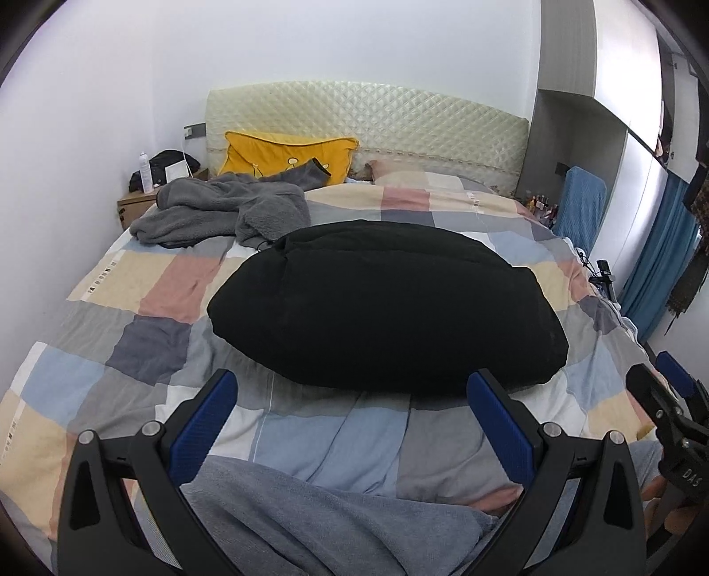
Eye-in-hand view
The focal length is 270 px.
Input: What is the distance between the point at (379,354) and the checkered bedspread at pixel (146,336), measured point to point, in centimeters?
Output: Best guess: 44.0 centimeters.
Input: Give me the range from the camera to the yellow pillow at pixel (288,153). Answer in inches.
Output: The depth is 43.4 inches.
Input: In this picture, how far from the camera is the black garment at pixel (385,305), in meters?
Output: I'd say 0.310 meters.
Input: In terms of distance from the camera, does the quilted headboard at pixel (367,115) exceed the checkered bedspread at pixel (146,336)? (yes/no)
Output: Yes
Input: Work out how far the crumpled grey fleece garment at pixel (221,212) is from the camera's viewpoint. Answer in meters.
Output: Close to 0.728 meters.
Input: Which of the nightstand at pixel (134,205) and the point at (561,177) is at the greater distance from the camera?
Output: The point at (561,177) is the more distant one.
